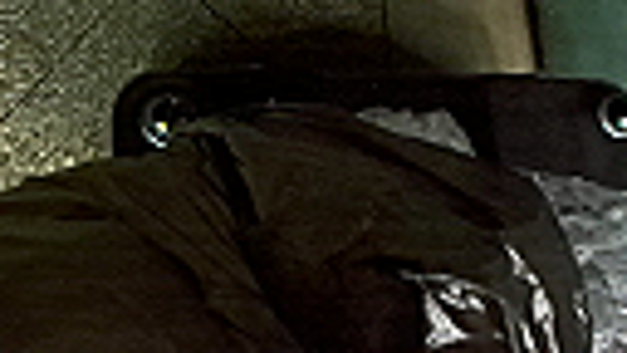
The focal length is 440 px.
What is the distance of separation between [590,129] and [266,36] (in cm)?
49.6

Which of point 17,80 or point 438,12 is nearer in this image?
point 17,80

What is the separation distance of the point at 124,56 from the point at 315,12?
1.099ft

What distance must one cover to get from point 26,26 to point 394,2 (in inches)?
24.55

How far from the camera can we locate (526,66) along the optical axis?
35.53 inches

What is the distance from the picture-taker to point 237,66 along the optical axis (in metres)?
0.741

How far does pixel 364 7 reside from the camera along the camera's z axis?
2.675ft

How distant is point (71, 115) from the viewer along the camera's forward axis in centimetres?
66.5

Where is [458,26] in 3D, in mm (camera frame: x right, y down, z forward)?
(275, -287, 869)

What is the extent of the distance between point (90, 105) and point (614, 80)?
84.0 cm

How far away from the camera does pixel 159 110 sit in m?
0.427

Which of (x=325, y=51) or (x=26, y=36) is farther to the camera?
(x=325, y=51)

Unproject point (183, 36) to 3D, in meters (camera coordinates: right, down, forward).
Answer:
(-0.215, -0.231, 0.719)

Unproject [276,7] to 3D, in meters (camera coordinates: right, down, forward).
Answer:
(-0.065, -0.294, 0.765)

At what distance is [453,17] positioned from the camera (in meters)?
0.867

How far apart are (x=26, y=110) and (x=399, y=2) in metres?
0.663

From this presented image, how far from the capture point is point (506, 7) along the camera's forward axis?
904 mm

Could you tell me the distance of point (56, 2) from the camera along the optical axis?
26.21 inches

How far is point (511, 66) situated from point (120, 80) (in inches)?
28.76

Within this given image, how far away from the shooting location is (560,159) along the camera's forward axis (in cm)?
55.3
